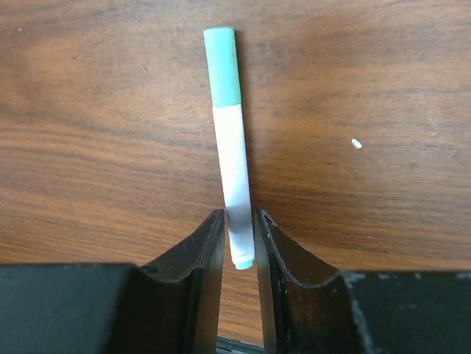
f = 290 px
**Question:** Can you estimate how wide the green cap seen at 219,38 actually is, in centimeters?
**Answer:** roughly 1.2 centimeters

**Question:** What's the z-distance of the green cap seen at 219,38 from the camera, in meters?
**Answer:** roughly 0.115 meters

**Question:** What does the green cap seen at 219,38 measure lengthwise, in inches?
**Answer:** roughly 1.2 inches

